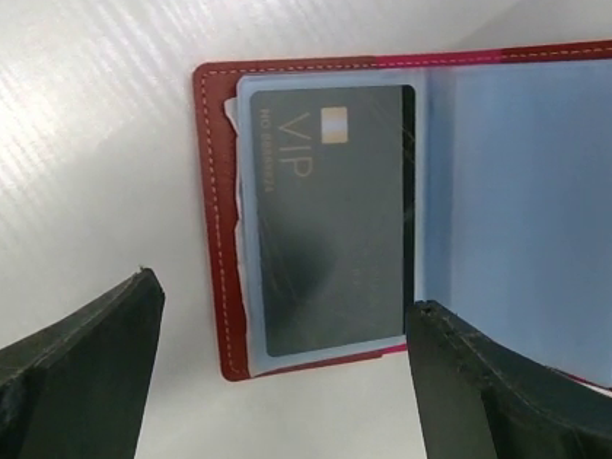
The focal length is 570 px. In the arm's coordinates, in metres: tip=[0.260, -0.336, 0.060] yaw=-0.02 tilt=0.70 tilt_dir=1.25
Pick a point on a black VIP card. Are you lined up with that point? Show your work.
Black VIP card: pixel (334, 147)
Going straight down, the gripper lands at: (257, 276)
Offset right in the image ≈ 0.025 m
Offset up in the image ≈ 0.041 m
Image right, in the arm's axes = (cos(yaw), sin(yaw)) = (cos(-0.02), sin(-0.02)) = (1.000, -0.020)
Image up, in the arm's axes = (-sin(yaw), cos(yaw)) = (0.020, 1.000)
Move = offset right × image right + offset up × image up = 0.025 × (1.000, -0.020) + 0.041 × (0.020, 1.000) = (0.026, 0.041) m
New position = tip + move = (0.260, -0.336) + (0.026, 0.041) = (0.286, -0.295) m
Distance to move = √(0.026² + 0.041²) = 0.049 m
Lined up (within 0.02 m)? 0.049 ≥ 0.02, so no
